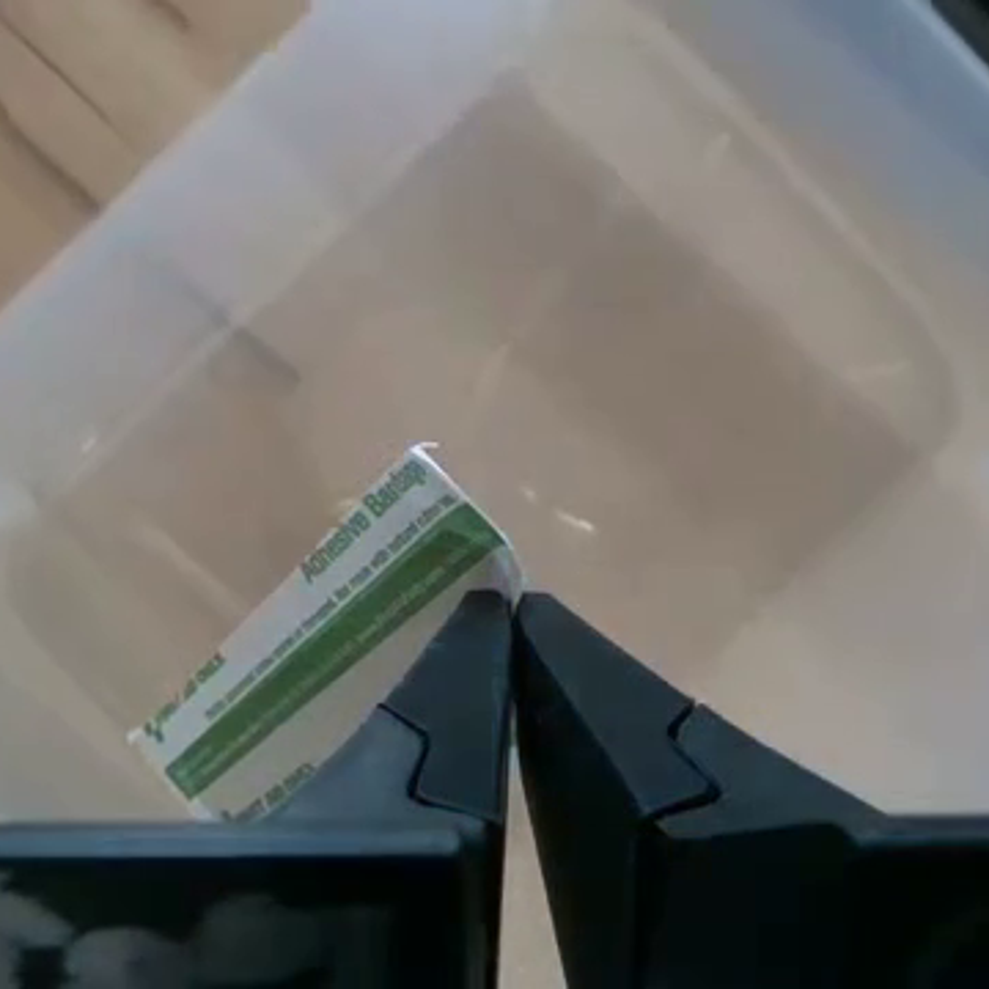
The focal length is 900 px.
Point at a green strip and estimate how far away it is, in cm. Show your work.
Pixel: (457, 539)
Edge pixels: (171, 779), (484, 520)
Size in the image = √((484 - 171)² + (779 - 520)²) = 406 px
Actual size ≈ 5.8 cm
Distance = focal length × actual size / size in the image = 900 × 5.8 / 406 = 12.9 cm
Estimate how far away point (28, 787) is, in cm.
18.6
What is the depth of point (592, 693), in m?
0.079
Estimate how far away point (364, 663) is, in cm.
12.0
